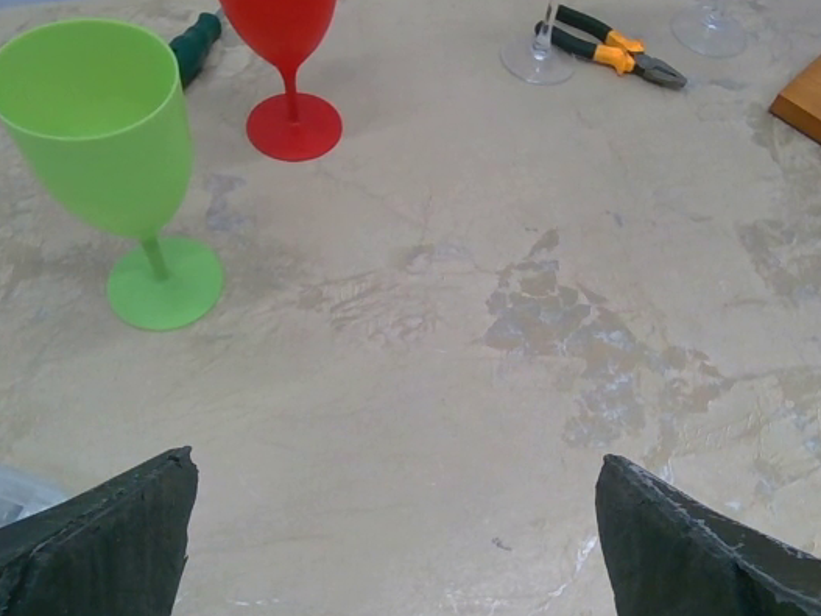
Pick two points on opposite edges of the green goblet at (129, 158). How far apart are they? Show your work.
Actual size ≈ 17.9 cm
Endpoints: (50, 25), (214, 301)
Apparent size = √((214 - 50)² + (301 - 25)²) = 321 px
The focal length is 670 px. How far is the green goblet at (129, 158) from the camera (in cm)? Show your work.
Depth = focal length · actual size / apparent size = 670 · 17.9 / 321 = 37.4 cm
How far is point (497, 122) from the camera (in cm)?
55.5
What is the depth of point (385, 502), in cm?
39.1
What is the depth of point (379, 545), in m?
0.379
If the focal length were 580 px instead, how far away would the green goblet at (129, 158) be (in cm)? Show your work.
Depth = focal length · actual size / apparent size = 580 · 17.9 / 321 = 32.3 cm
